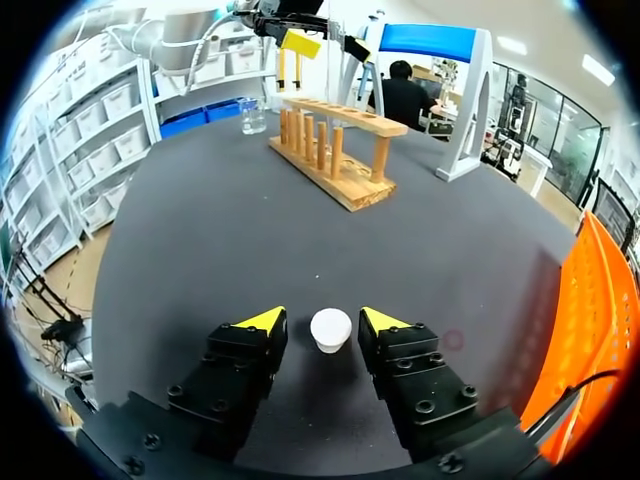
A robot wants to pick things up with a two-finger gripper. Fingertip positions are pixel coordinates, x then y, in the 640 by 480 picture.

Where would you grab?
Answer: [[295, 333], [364, 340]]

